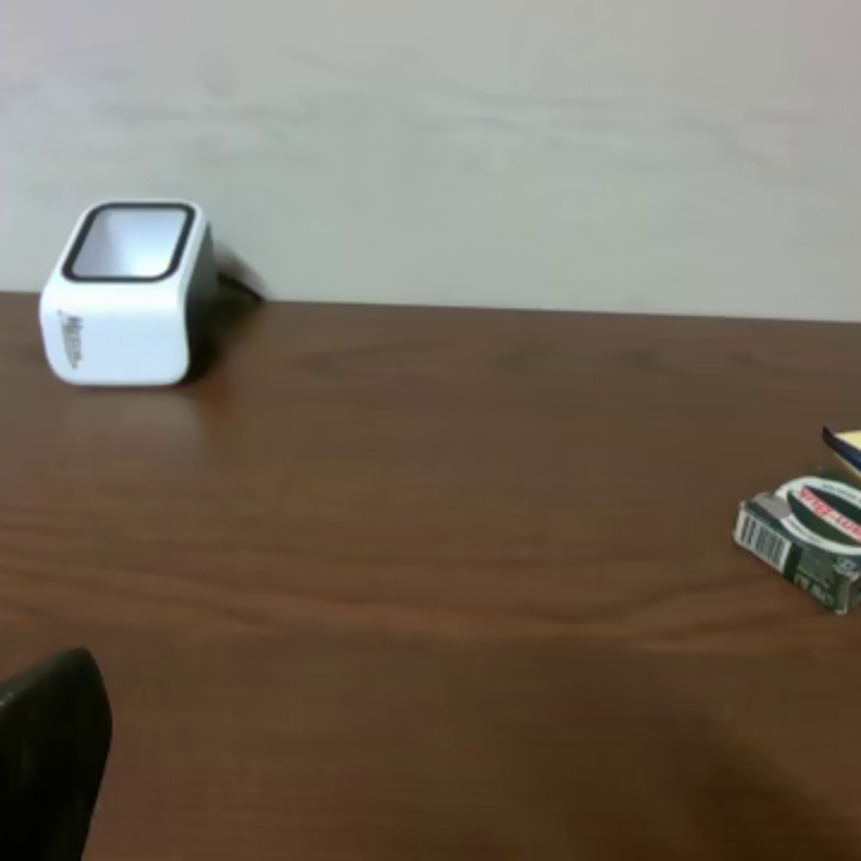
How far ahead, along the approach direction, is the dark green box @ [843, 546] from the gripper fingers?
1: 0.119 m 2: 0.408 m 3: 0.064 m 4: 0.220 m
4: 0.220 m

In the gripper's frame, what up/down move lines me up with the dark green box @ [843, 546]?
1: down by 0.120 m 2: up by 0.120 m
1: down by 0.120 m

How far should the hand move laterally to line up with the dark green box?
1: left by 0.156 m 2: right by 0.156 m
2: right by 0.156 m

